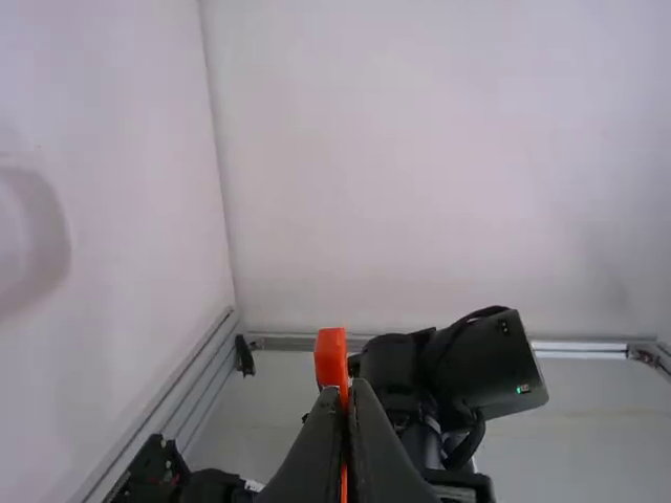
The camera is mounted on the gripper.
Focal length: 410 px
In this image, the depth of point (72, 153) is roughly 0.493 m.
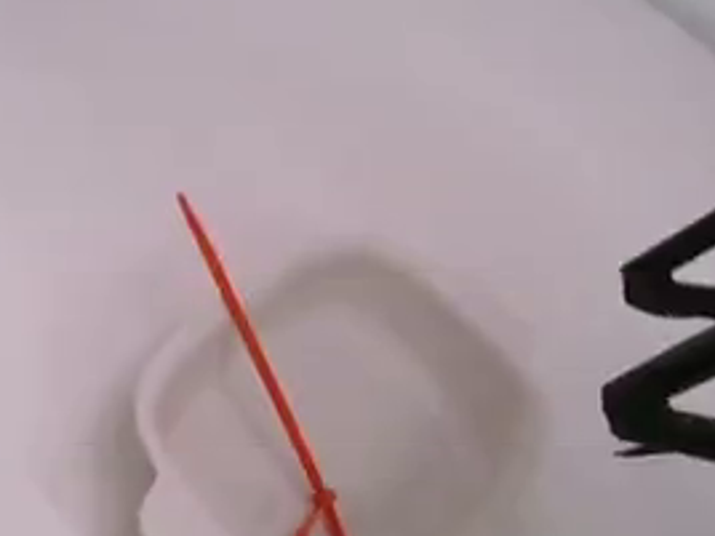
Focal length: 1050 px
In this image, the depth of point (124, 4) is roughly 0.623 m.
